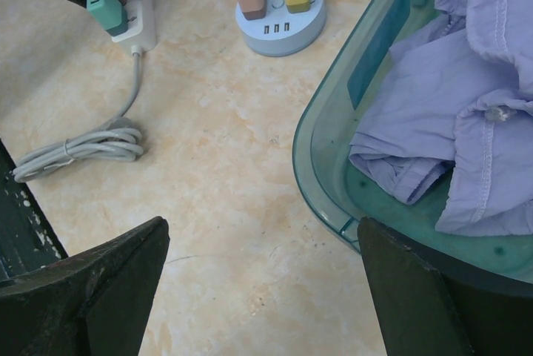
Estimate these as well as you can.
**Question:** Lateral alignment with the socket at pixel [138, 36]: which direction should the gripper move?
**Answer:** left

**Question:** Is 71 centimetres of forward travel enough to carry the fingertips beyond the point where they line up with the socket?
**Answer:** yep

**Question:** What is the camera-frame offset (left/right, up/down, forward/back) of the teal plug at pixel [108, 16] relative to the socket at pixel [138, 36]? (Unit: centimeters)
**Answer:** 2.7 centimetres to the left, 1.4 centimetres up and 2.7 centimetres back

